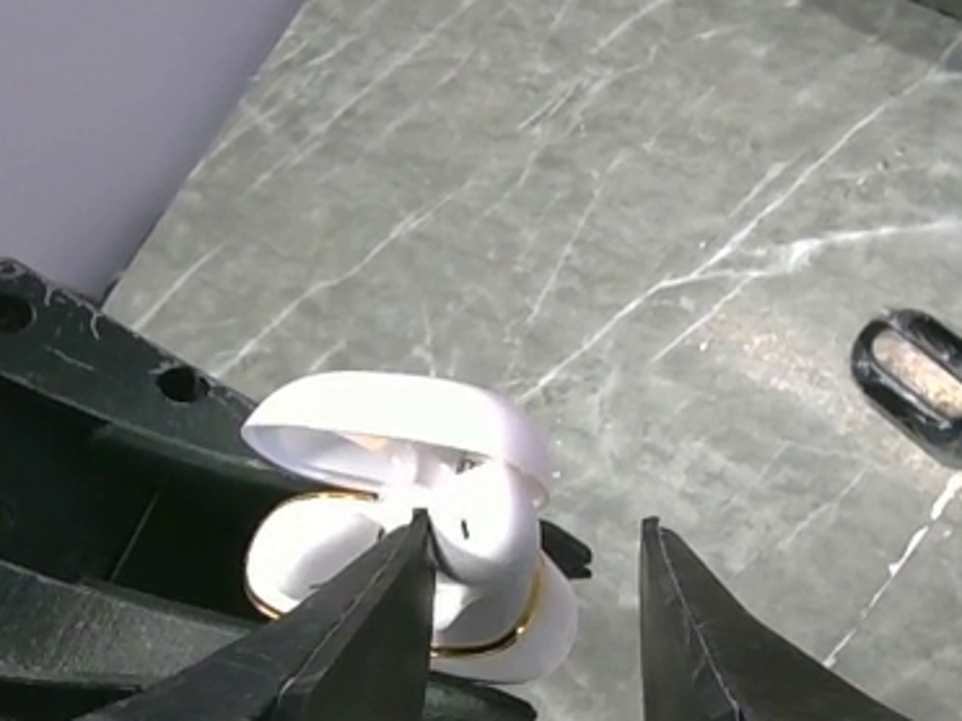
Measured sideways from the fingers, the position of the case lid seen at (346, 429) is 1.1 inches to the left.
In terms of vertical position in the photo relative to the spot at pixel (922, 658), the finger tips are further up.
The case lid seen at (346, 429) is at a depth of 6.1 inches.
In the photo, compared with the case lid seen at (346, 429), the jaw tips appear lower.
